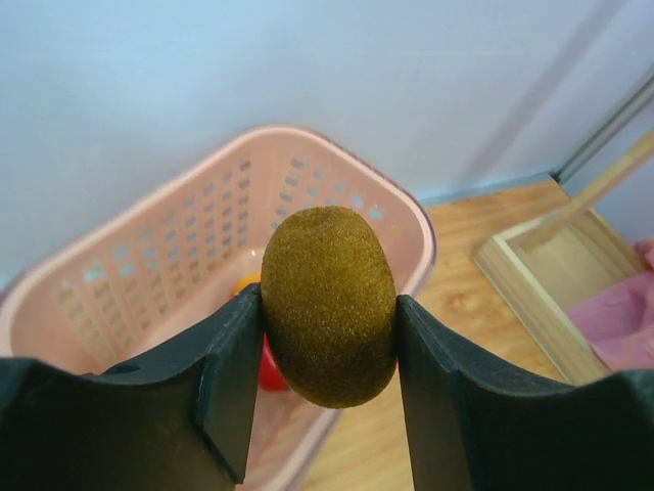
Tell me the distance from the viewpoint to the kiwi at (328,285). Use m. 0.122m.
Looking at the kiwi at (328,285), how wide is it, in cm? 4.3cm.
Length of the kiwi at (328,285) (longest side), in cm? 6.6cm.
